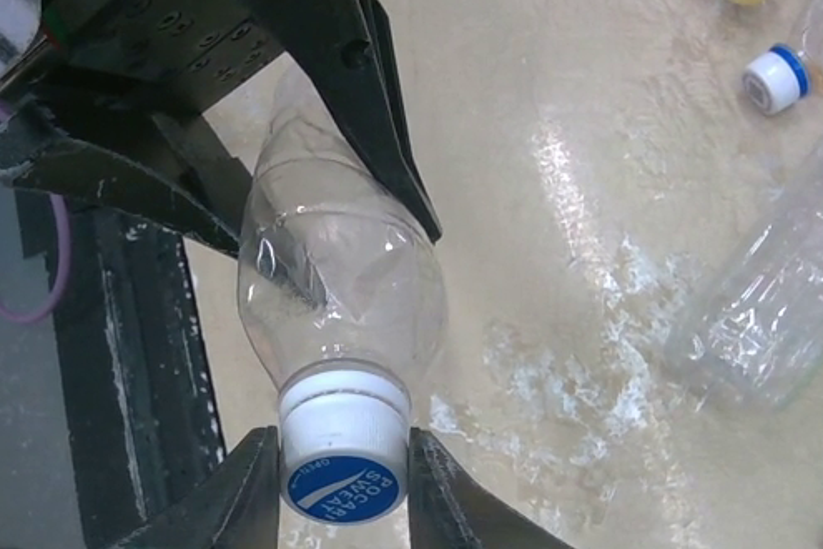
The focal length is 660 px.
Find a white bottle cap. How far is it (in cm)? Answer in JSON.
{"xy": [777, 77], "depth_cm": 32.7}
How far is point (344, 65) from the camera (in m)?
0.16
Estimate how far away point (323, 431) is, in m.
0.14
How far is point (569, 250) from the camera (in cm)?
37.3
